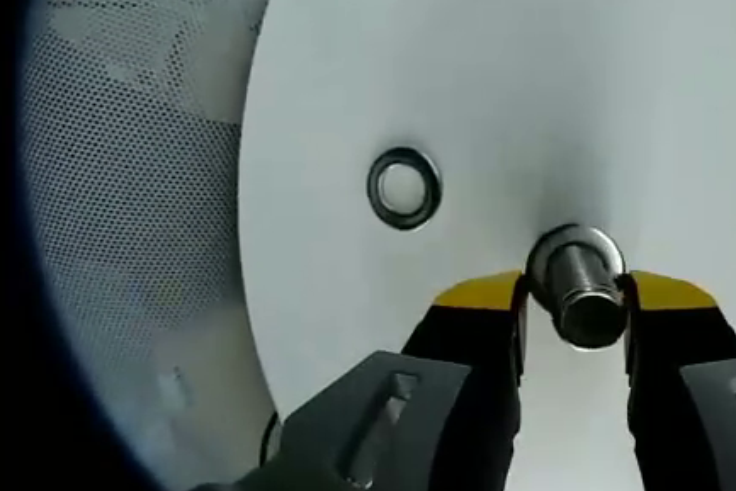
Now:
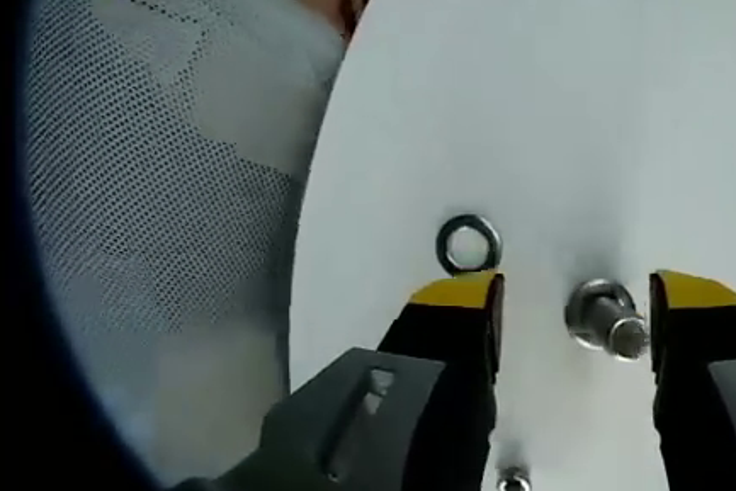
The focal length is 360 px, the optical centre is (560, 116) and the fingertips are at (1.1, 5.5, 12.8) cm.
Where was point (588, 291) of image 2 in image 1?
[552, 246]
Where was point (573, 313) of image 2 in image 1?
[536, 275]
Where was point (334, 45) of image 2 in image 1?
out of view
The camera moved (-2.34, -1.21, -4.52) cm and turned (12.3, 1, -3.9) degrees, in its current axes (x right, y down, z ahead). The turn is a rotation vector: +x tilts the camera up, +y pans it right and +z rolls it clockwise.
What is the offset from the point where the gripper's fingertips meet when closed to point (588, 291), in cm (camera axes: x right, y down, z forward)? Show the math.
Same point in image 1: (552, 246)
Lens distortion: noticeable, but triangulation still works here
With the camera's turn undone = (552, 246) rotated by (-12.3, -1, 3.9) degrees = (532, 341)
Disparity in x = 532 - 588 = -56 px
Pixels from centre = 532 - 560 = -28 px
Depth = (focal length * move right - pixels from centre * move ahead) / disparity = (360 * (-2.34) - (-28) * (-4.52)) / (-56) = (-842.4 - 126.56) / (-56) = -968.96 / (-56) = 17.3 cm
Right of the camera: about 1.5 cm
Down from the camera: about 9.2 cm
From the fingertips = (right, down, depth) - fingertips = (1.5, 9.2, 17.3) - (1.1, 5.5, 12.8) = (0.4, 3.7, 4.5) cm
Between the fingers? no
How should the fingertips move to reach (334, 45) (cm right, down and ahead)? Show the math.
Same point in image 1: out of view, so can't triangulate
Depth: about 20.9 cm
Right of the camera: about -15.6 cm
Down from the camera: about -4.9 cm
From the fingertips = (right, down, depth) - fingertips = (-15.6, -4.9, 20.9) - (1.1, 5.5, 12.8) = (-16.7, -10.4, 8.1) cm
Between the fingers? no
